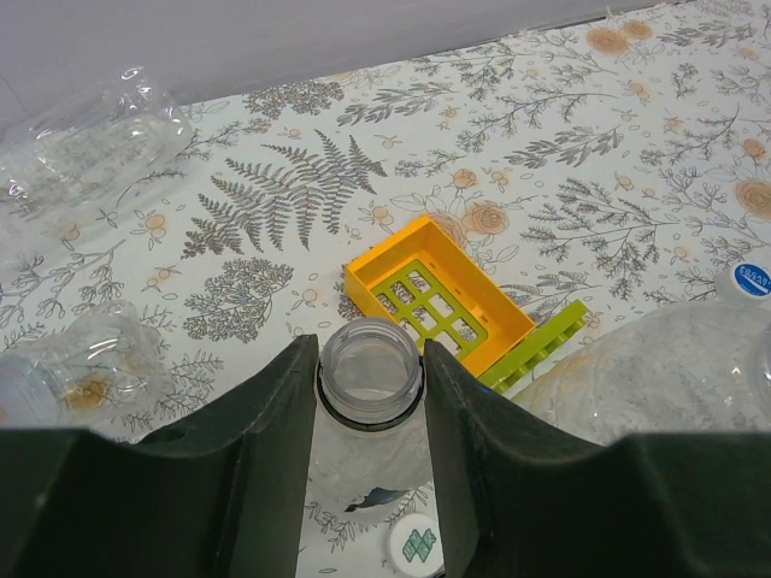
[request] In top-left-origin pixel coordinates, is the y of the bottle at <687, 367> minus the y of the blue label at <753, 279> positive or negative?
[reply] positive
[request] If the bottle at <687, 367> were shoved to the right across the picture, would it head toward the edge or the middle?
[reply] the edge
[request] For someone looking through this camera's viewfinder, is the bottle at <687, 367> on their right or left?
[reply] right
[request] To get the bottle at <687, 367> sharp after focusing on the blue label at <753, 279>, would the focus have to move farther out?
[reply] no
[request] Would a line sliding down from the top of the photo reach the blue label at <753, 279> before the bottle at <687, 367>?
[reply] yes
